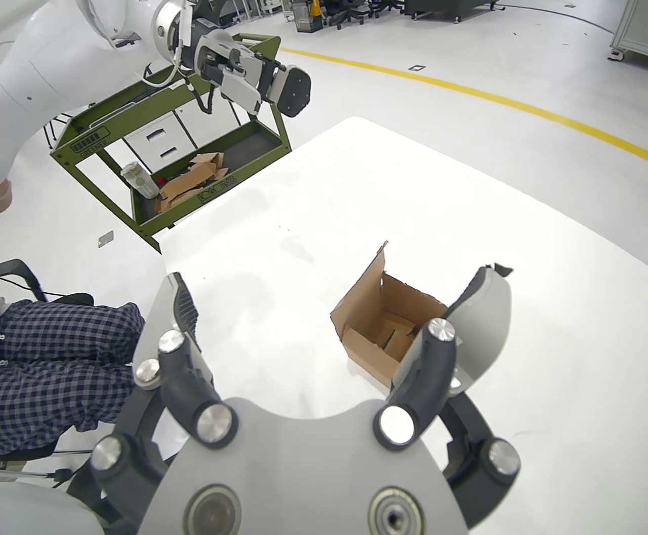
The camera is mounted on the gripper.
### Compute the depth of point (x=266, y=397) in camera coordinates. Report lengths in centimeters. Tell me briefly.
The camera is 32.2 centimetres from point (x=266, y=397).

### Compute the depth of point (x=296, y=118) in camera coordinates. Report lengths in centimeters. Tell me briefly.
The camera is 190.6 centimetres from point (x=296, y=118).

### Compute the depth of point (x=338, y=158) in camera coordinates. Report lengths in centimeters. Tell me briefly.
The camera is 55.0 centimetres from point (x=338, y=158).

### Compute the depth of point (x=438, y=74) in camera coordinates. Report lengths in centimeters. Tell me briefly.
The camera is 179.2 centimetres from point (x=438, y=74).

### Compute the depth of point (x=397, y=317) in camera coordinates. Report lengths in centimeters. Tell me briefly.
The camera is 30.7 centimetres from point (x=397, y=317).

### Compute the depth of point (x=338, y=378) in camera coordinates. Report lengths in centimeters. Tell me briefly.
The camera is 31.4 centimetres from point (x=338, y=378).

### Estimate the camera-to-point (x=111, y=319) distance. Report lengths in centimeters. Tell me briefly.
It's 61.4 centimetres away.

